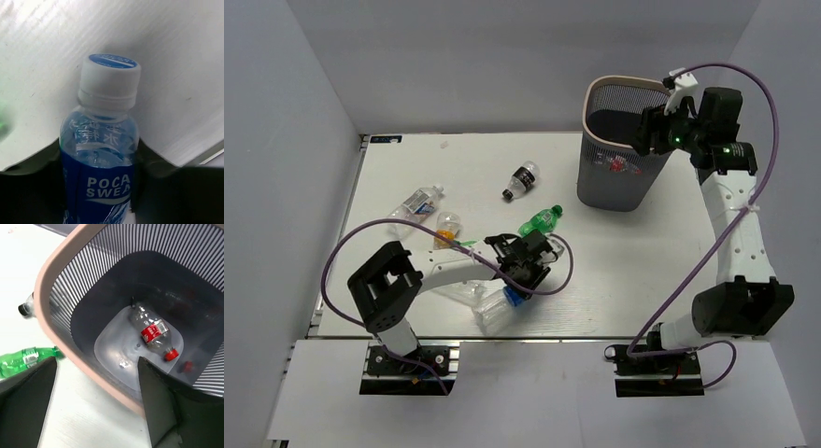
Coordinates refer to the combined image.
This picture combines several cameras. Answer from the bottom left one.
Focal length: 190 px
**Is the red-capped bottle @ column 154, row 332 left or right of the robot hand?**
right

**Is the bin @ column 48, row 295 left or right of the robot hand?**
left

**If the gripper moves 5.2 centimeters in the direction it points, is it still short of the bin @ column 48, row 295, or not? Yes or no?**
yes

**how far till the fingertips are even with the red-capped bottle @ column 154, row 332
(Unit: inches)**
8.3

